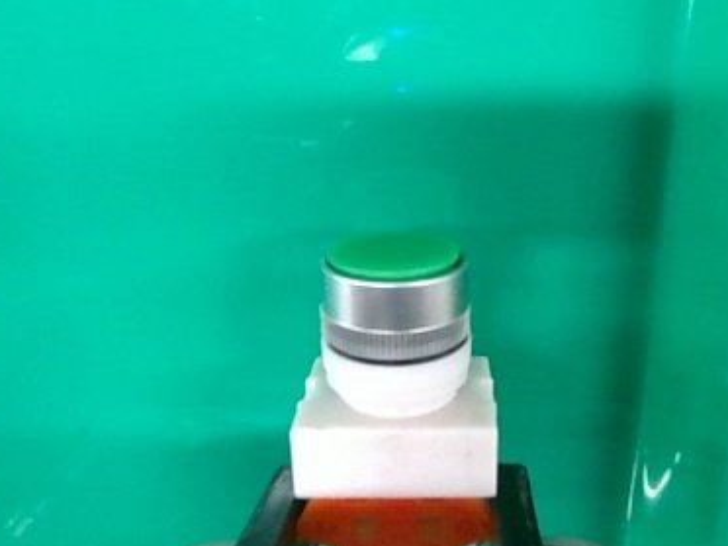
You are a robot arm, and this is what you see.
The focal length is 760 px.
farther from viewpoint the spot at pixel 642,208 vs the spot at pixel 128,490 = spot at pixel 128,490
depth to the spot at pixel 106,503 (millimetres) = 194
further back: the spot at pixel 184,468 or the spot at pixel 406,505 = spot at pixel 184,468
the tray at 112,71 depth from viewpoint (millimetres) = 158
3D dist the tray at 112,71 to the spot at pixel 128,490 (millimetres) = 99
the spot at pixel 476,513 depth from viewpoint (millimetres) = 141
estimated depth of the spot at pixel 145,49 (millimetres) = 156
